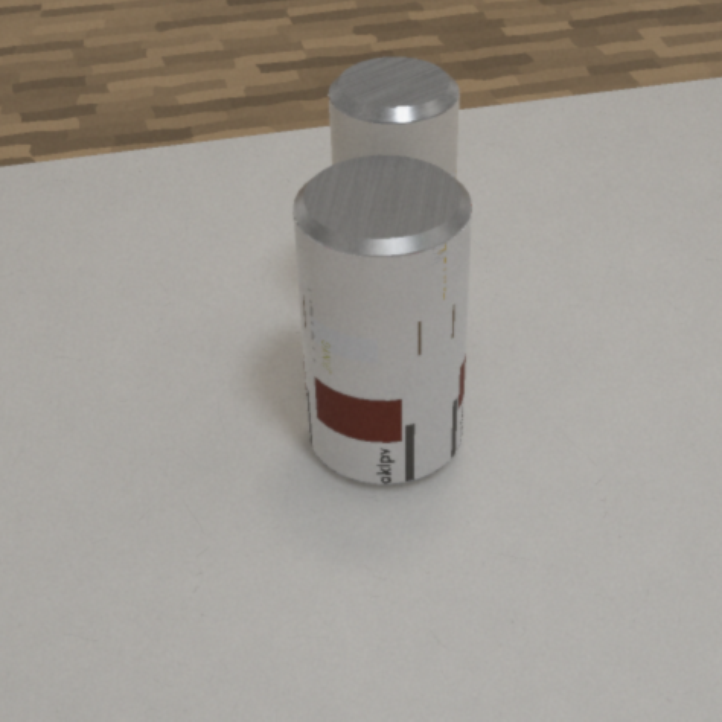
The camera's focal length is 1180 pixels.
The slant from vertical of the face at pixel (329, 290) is 0 degrees.
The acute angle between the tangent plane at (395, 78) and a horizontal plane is 0 degrees.
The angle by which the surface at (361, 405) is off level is 90 degrees.
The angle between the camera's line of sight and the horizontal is 40 degrees.
